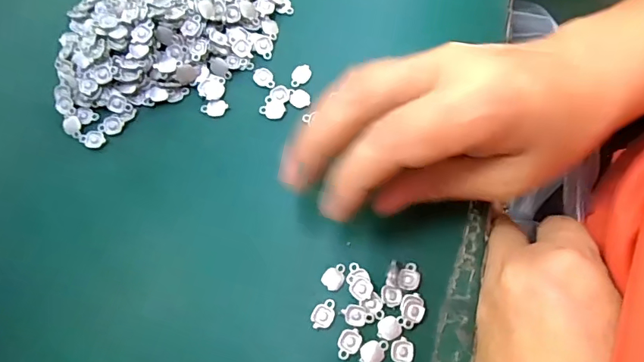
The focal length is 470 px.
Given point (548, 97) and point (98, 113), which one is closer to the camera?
point (548, 97)

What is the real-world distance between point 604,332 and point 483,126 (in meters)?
0.09

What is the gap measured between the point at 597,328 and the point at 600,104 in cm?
8.5

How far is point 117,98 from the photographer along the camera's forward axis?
0.826 ft

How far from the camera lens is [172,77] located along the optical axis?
0.827 feet

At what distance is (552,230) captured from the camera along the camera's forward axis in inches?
8.38

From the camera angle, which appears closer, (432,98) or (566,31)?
(432,98)

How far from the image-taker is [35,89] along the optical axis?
0.26 meters

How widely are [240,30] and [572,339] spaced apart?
0.22 meters

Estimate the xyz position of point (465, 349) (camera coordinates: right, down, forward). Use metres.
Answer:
(0.065, 0.076, 0.211)

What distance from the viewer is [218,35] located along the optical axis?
25.7 centimetres

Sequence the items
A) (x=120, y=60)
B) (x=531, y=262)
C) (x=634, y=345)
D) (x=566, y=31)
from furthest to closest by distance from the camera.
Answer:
(x=120, y=60) > (x=566, y=31) > (x=531, y=262) > (x=634, y=345)

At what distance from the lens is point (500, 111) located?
167mm

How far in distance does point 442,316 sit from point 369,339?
0.04 meters

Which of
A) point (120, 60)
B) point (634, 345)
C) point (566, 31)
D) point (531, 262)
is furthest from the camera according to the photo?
point (120, 60)

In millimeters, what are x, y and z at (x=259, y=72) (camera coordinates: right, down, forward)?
(-34, -60, 258)

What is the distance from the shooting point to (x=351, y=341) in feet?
0.70

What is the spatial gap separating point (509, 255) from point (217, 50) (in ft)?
0.59

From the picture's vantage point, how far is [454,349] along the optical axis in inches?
8.32

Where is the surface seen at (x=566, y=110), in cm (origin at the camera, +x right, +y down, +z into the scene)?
(9.1, -2.6, 17.4)

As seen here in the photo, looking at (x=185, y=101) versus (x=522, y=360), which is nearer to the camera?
(x=522, y=360)

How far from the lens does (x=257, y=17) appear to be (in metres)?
0.26
